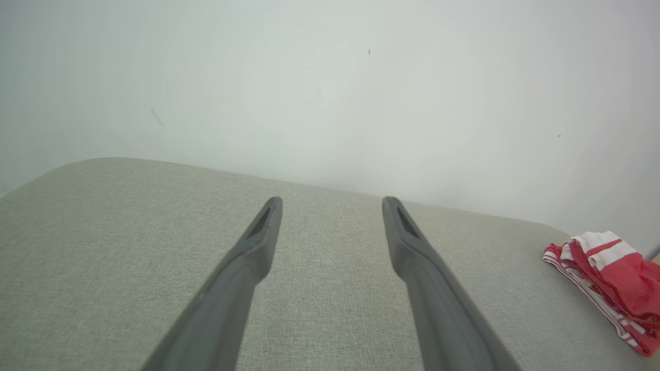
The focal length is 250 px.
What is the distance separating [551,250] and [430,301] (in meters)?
0.504

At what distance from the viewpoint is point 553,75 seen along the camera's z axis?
1.772 ft

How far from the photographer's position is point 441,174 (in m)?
0.634

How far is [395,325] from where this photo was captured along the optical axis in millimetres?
231

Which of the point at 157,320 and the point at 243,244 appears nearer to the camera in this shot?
the point at 243,244

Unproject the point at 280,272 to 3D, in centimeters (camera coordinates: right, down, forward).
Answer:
(-4.7, 9.6, 25.1)

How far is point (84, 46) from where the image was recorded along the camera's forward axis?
427mm

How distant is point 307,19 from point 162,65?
0.281 metres

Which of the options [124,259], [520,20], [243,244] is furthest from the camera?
[520,20]

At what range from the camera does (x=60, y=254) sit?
217 mm

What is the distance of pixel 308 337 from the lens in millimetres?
203

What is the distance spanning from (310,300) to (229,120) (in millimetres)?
412

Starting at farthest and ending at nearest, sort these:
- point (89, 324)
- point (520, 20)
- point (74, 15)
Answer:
point (520, 20) → point (74, 15) → point (89, 324)

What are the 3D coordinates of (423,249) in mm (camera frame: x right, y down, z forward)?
(28, 21, 73)

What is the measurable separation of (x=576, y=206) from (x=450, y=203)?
1.428 feet

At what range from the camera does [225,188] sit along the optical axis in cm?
36.5

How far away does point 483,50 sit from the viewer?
1.646 feet

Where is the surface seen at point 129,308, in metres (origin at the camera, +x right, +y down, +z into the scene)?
(-0.156, 0.104, 0.191)

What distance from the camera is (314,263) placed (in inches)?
10.70

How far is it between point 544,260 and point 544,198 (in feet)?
1.349

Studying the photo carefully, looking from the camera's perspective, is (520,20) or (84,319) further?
(520,20)

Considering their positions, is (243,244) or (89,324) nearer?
(243,244)

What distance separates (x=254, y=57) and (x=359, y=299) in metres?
0.443
